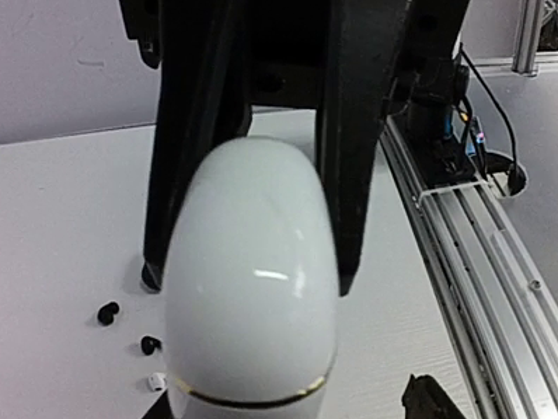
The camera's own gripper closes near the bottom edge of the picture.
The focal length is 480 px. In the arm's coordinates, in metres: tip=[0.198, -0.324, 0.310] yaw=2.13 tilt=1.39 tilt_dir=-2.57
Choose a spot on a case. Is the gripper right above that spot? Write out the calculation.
Case: pixel (254, 307)
Where the gripper would land: (300, 403)
Error right in the picture ≈ -0.001 m
Error up in the picture ≈ -0.015 m (measured parallel to the ground, though from here the point appears above the landing spot)
Picture right, in the arm's axes = (cos(yaw), sin(yaw)) = (cos(2.13), sin(2.13)) = (-0.531, 0.848)
Picture up, in the arm's axes = (-sin(yaw), cos(yaw)) = (-0.848, -0.531)
Move = error right × picture right + error up × picture up = -0.001 × (-0.531, 0.848) + (-0.015) × (-0.848, -0.531) = (0.013, 0.007) m
Goal = tip + move = (0.198, -0.324) + (0.013, 0.007) = (0.211, -0.317) m
Distance to move = √(0.013² + 0.007²) = 0.015 m
Lined up (within 0.02 m)? 0.015 < 0.02, so yes
